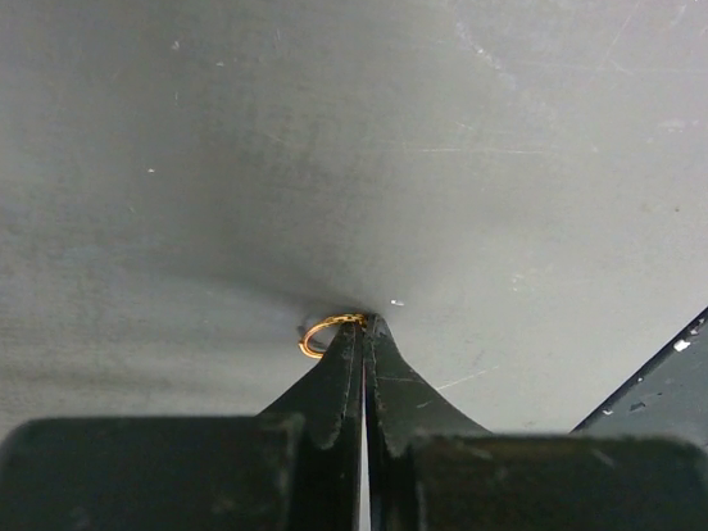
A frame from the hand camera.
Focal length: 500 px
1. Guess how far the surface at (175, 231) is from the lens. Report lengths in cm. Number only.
11.8
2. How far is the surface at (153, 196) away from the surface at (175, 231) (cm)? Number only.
1.0
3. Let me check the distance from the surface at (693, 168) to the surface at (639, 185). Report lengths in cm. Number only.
1.3
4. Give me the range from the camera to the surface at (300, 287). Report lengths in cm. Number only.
13.5
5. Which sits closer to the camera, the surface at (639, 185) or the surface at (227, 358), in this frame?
surface at (639, 185)
